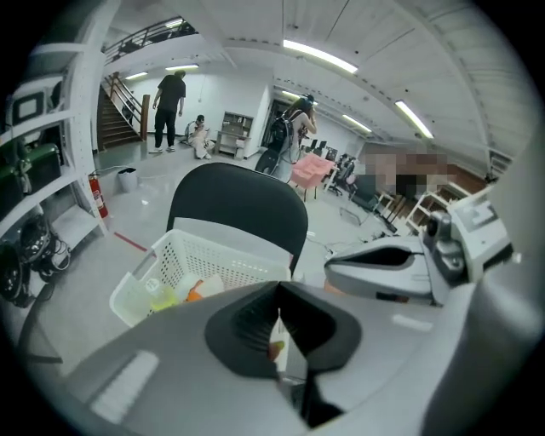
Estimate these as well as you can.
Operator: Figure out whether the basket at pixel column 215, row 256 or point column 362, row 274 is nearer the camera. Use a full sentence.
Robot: Of point column 362, row 274 and the basket at pixel column 215, row 256, the camera is closer to point column 362, row 274.
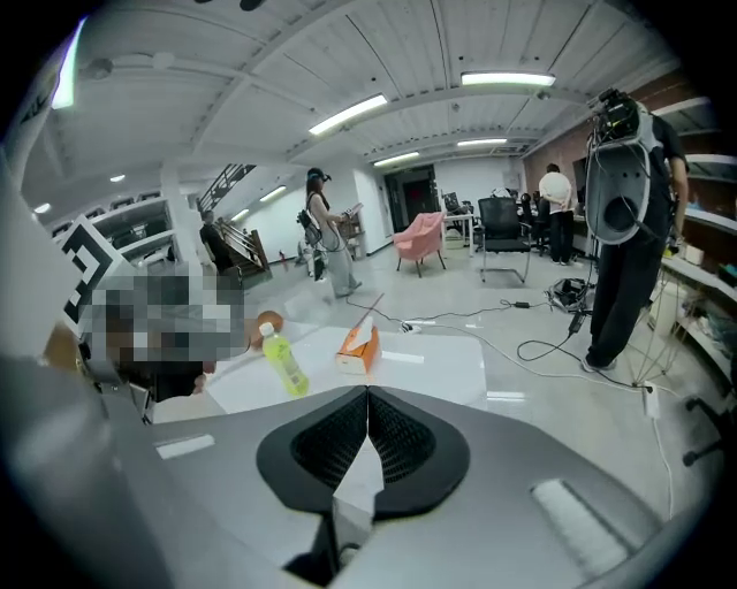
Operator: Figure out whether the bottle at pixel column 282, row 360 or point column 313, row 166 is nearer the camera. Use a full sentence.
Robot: Of point column 313, row 166 and the bottle at pixel column 282, row 360, the camera is closer to the bottle at pixel column 282, row 360.
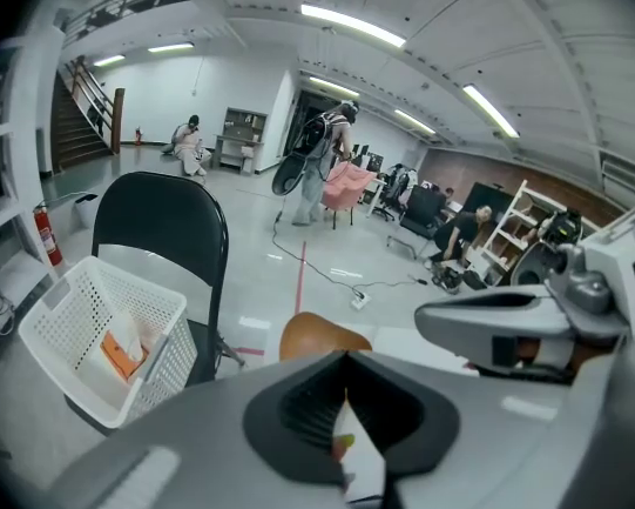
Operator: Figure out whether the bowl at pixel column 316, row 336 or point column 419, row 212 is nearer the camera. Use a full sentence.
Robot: Of point column 419, row 212 and the bowl at pixel column 316, row 336, the camera is closer to the bowl at pixel column 316, row 336.
